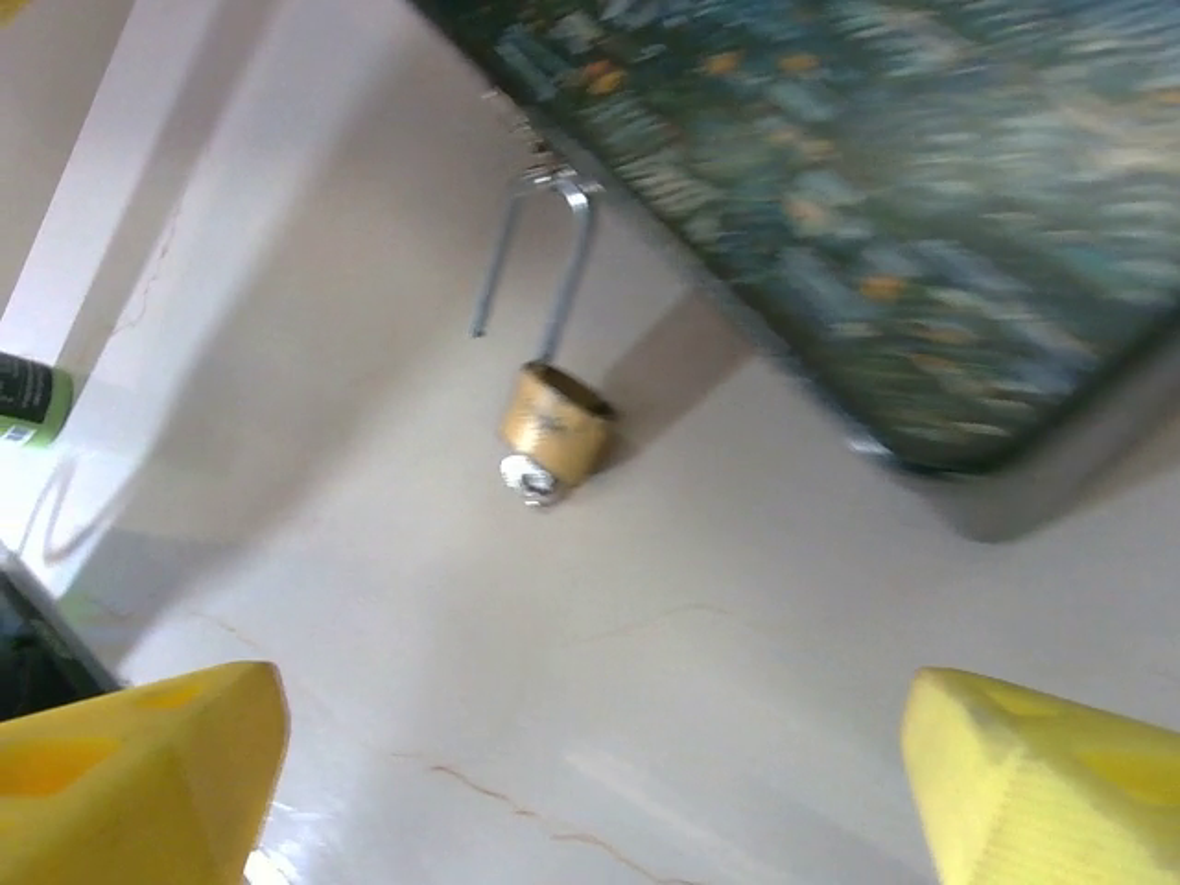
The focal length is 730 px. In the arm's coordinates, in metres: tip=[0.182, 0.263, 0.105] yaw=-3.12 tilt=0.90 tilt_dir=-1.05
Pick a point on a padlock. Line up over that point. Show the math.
Padlock: at (555, 428)
Spot straight below the gripper: (798, 684)
Gap right in the picture ≈ -0.057 m
Gap up in the picture ≈ 0.067 m
Picture right, in the arm's axes = (cos(yaw), sin(yaw)) = (cos(-3.12), sin(-3.12)) = (-1.000, -0.022)
Picture up, in the arm's axes = (-sin(yaw), cos(yaw)) = (0.022, -1.000)
Move = gap right * picture right + gap up * picture up = -0.057 * (-1.000, -0.022) + 0.067 * (0.022, -1.000) = (0.058, -0.066) m
New position = tip + move = (0.182, 0.263) + (0.058, -0.066) = (0.240, 0.197) m
Length of the move = sqrt(0.058^2 + (-0.066)^2) = 0.088 m
Already lined up (within 0.02 m)? 0.088 >= 0.02, so no
